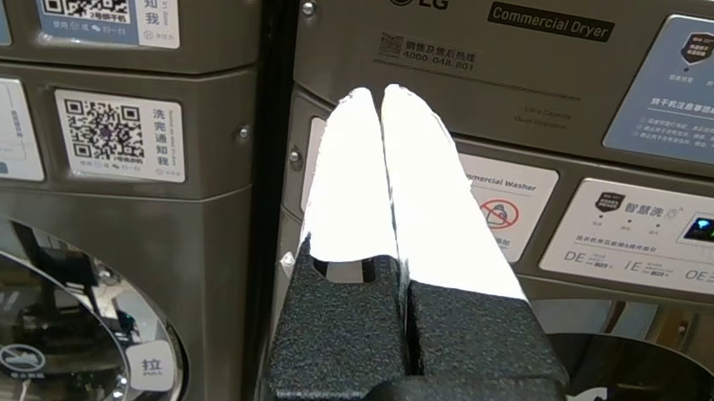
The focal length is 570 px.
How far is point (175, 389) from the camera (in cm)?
70.7
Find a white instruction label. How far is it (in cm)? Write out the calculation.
Location: (123, 130)
Endpoints: (62, 132), (182, 139)
Span in pixels = √((182 - 62)² + (139 - 132)²) = 120 px
Physical span ≈ 9.9 cm
Distance from the camera = focal length · physical span / span in pixels = 570 · 9.9 / 120 = 47.0 cm
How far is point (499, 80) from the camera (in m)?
0.380
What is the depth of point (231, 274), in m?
0.601
